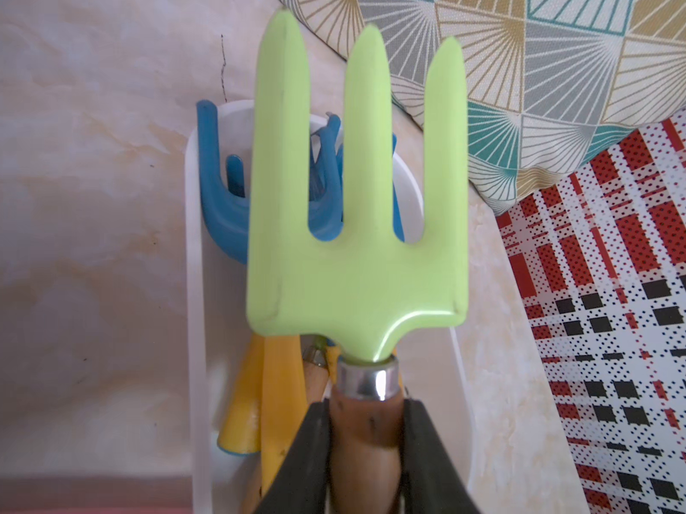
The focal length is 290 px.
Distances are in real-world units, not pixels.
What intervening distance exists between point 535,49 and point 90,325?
0.359m

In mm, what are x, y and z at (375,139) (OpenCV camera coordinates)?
(10, -31, 81)

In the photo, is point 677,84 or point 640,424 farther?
point 640,424

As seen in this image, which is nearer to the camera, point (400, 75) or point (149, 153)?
point (149, 153)

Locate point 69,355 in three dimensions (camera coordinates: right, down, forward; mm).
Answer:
(-134, 45, 154)

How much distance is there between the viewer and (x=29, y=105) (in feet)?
0.575

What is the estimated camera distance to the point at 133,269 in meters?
0.177

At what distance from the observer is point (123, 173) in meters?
0.189

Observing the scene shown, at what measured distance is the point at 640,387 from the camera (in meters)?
0.340

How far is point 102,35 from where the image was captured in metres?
0.207

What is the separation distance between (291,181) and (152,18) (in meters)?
0.248

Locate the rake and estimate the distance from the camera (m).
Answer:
[356,249], 0.081 m

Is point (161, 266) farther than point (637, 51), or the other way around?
point (637, 51)

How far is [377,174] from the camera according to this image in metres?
0.082

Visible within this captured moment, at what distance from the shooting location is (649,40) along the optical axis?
0.203m

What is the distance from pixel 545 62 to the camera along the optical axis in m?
0.234

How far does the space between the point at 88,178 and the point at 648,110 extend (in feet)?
1.457

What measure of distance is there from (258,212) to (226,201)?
3.06 inches
